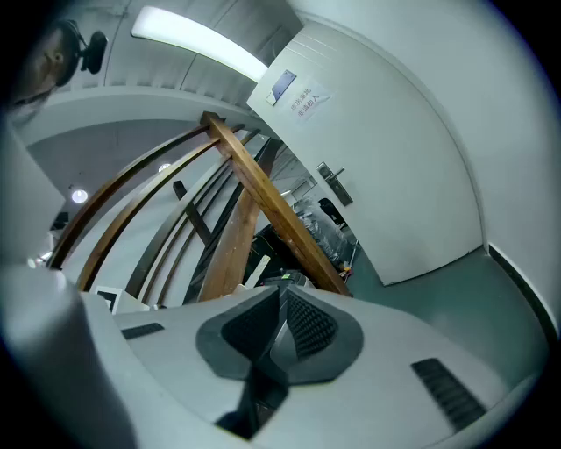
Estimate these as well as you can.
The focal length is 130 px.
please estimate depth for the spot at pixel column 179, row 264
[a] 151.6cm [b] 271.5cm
a
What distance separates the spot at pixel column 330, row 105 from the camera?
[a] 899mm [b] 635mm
b
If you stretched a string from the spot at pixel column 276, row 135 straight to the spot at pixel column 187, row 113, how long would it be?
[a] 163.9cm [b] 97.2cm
a
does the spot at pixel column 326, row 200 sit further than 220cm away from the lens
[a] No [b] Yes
b
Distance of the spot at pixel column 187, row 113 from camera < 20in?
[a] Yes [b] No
b
